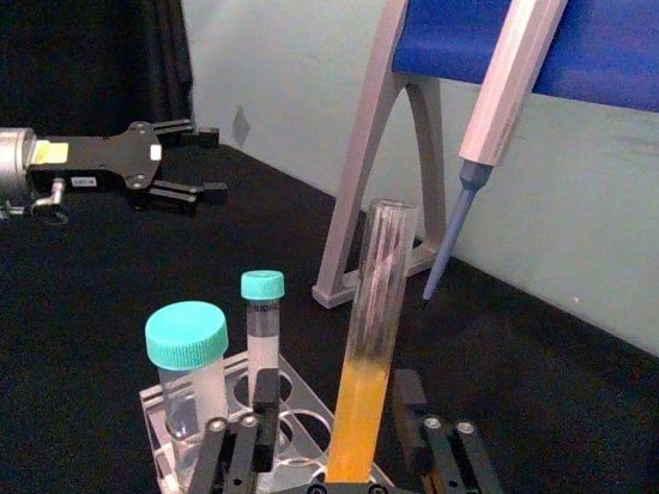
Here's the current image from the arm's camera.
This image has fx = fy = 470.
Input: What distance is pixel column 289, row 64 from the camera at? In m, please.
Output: 0.686
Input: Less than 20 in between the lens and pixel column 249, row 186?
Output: no
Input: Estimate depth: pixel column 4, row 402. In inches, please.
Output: 12.5
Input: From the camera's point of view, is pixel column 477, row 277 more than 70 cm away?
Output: no
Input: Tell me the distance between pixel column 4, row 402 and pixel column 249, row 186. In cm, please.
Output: 45.1
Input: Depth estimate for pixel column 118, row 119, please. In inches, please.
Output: 36.9
